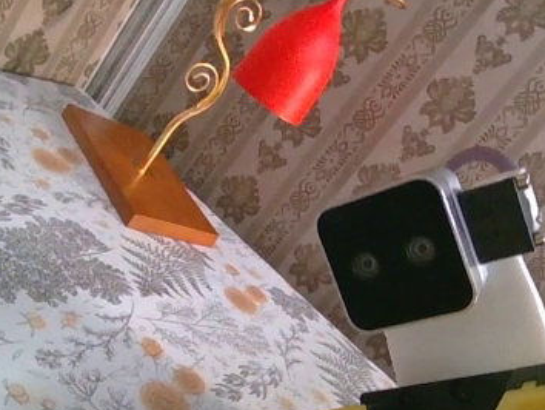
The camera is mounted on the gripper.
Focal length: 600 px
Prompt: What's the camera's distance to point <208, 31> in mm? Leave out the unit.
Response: 851

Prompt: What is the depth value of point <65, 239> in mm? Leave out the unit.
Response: 514

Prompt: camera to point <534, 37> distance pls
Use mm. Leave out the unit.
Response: 695

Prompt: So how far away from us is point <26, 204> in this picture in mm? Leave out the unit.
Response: 524

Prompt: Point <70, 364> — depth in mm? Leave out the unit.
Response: 393

